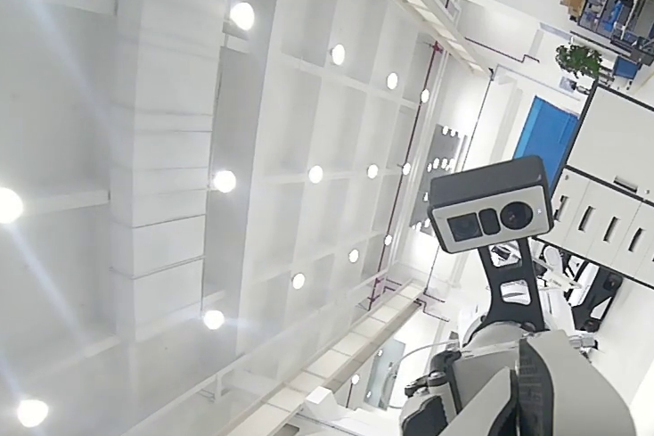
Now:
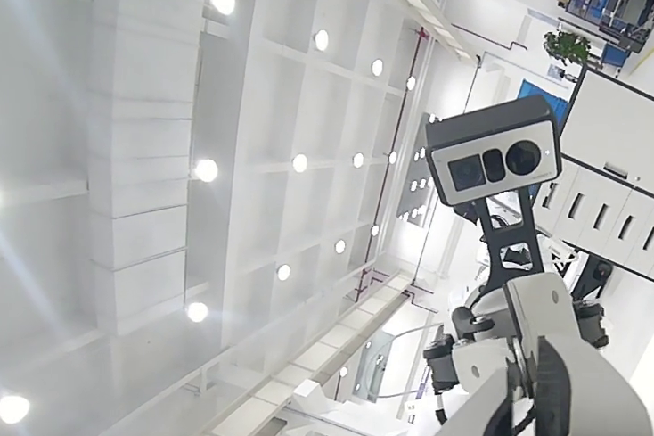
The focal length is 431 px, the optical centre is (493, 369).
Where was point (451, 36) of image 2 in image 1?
[464, 49]
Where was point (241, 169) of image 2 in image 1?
[258, 180]
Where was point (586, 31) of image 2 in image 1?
[598, 44]
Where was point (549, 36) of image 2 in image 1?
[561, 49]
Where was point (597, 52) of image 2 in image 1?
[608, 64]
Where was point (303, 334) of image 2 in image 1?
[315, 342]
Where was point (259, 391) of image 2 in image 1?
[272, 398]
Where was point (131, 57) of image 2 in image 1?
[153, 72]
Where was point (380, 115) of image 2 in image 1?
[395, 127]
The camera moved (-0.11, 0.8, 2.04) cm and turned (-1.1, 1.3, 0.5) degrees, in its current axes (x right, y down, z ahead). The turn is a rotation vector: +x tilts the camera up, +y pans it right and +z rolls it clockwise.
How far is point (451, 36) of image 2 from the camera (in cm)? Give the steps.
Match in image 1: (464, 49)
Lens distortion: too large to triangulate
Depth ~ 518.3 cm
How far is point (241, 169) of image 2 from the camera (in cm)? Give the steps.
Match in image 1: (258, 180)
Lens distortion: too large to triangulate
Depth ~ 369.4 cm
